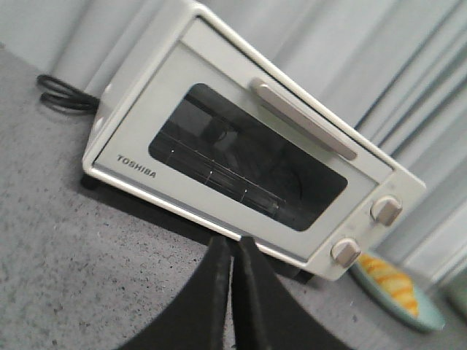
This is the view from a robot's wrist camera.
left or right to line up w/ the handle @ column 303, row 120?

Right

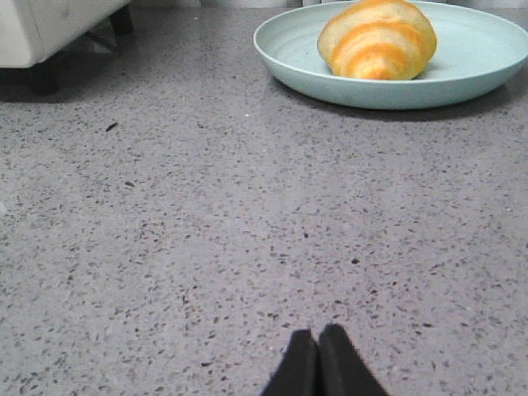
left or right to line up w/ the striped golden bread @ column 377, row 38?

Right

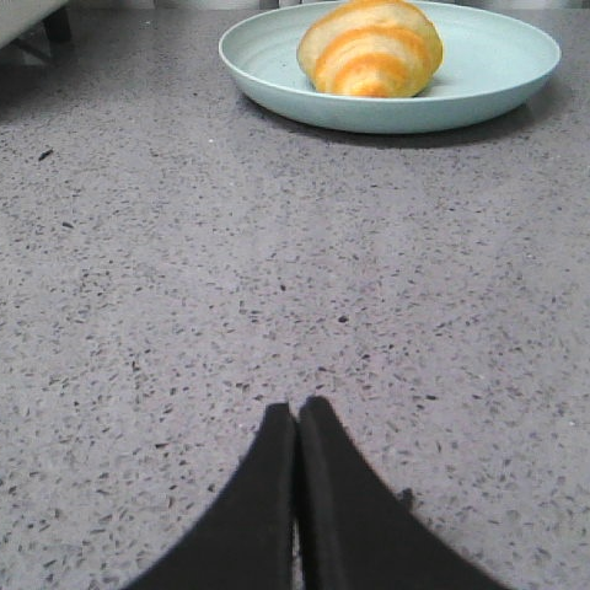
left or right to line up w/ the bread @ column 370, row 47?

Right

